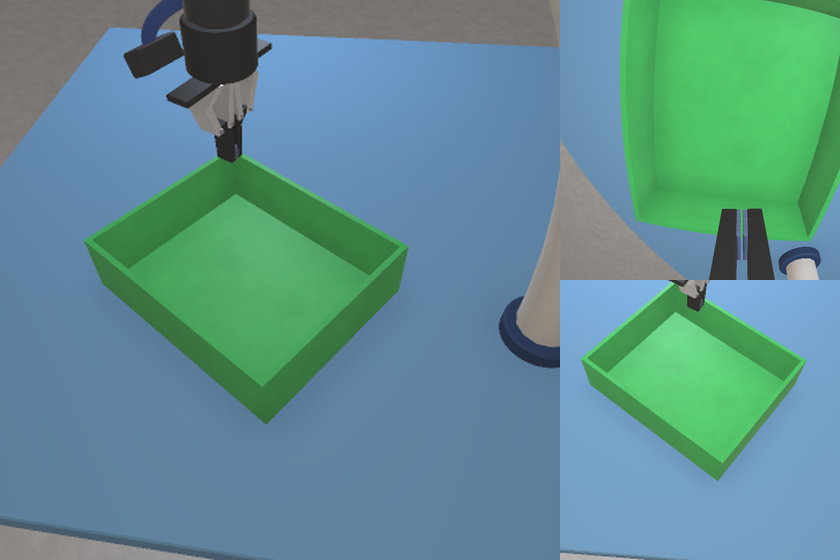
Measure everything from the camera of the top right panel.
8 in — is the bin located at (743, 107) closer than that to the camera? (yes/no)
no
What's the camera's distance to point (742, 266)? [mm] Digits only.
413
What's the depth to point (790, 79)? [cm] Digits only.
23.9
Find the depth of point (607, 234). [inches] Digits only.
72.9
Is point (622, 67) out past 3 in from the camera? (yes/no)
yes
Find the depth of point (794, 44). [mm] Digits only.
221
